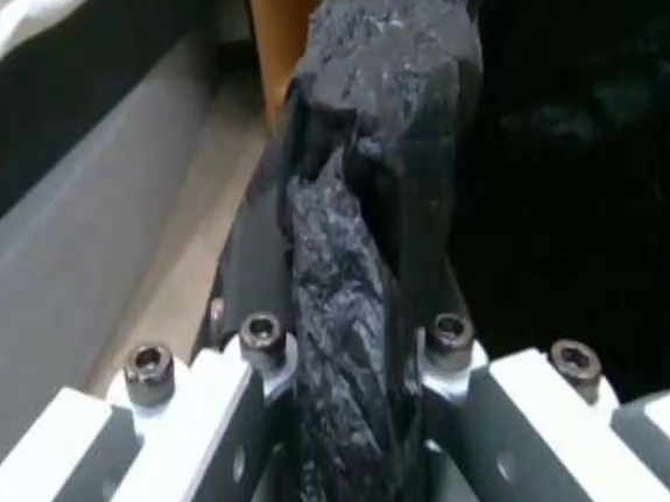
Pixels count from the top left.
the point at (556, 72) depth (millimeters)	190
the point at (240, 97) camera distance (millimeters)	1182
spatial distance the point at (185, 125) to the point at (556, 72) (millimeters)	874
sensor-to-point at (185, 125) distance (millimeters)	986
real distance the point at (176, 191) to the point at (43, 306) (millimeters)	357
